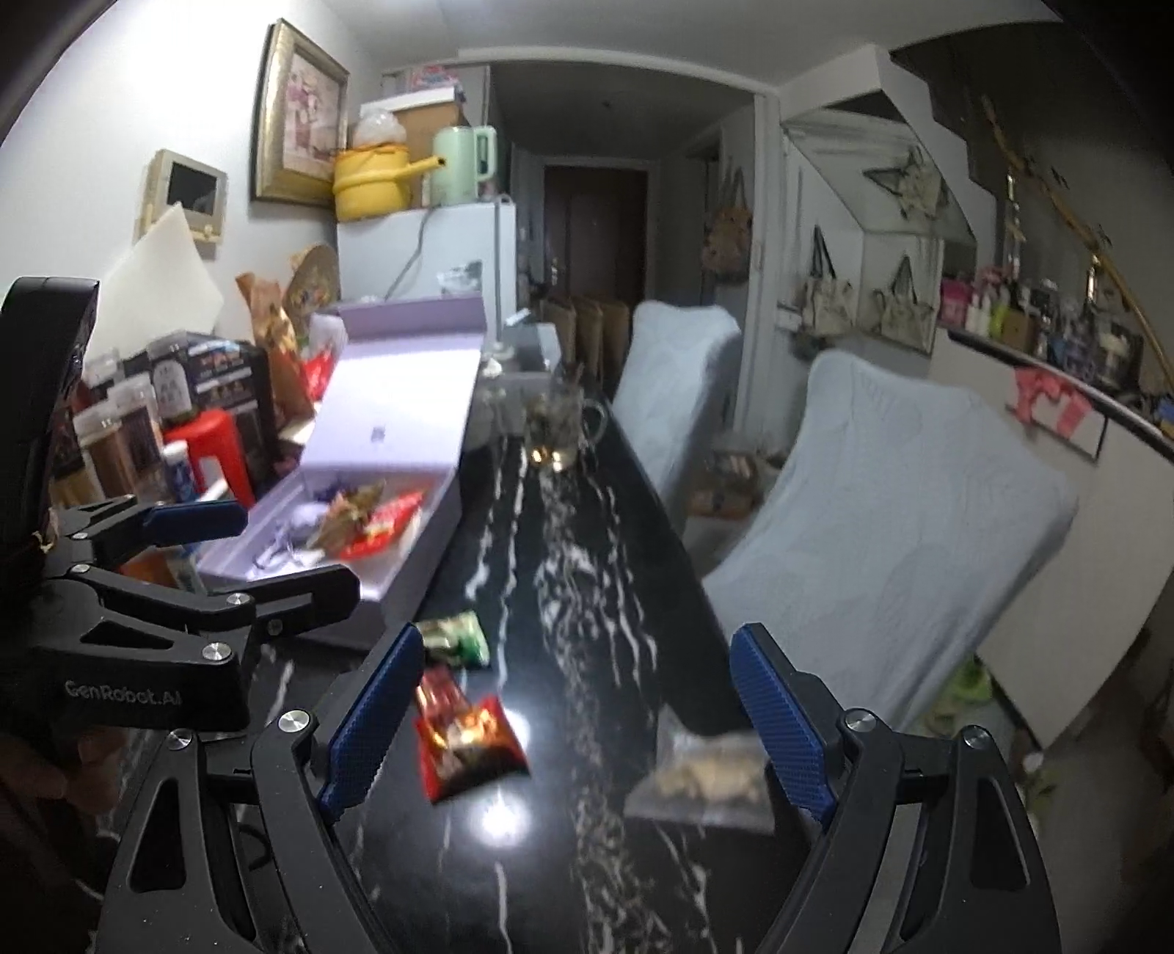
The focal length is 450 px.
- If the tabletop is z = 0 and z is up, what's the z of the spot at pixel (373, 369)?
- about 146 mm
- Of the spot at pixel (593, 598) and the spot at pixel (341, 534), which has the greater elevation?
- the spot at pixel (341, 534)
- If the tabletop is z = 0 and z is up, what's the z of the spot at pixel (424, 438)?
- about 80 mm
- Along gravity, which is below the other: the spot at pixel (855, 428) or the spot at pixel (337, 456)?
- the spot at pixel (337, 456)
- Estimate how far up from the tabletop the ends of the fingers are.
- about 179 mm
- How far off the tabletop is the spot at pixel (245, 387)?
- about 160 mm
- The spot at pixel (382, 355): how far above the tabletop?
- about 161 mm
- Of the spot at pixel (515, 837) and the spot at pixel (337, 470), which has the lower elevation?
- the spot at pixel (515, 837)
